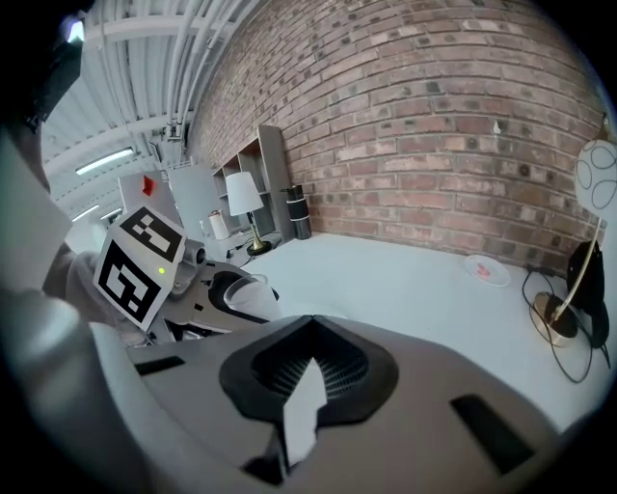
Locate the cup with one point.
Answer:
(233, 293)

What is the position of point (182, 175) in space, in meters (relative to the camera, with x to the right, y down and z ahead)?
(-1.322, -0.723, 1.114)

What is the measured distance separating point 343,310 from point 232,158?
1034 mm

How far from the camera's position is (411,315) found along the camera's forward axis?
0.812 ft

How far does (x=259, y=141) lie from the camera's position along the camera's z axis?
22.27 inches

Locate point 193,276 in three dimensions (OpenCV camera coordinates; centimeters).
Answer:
(-12.4, 3.2, 12.6)

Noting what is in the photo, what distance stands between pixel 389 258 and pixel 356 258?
11.1cm

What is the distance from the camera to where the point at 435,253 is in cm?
40.4

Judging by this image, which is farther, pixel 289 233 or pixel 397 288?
pixel 289 233

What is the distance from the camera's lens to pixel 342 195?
0.581 m

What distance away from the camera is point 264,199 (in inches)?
35.84

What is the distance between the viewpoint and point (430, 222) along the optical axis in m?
0.399

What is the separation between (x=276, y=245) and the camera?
0.741 m

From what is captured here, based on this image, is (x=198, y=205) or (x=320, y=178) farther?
(x=198, y=205)

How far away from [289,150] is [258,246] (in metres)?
0.508

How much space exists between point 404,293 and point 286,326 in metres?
0.321

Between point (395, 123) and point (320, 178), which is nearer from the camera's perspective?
point (395, 123)

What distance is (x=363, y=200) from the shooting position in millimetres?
529
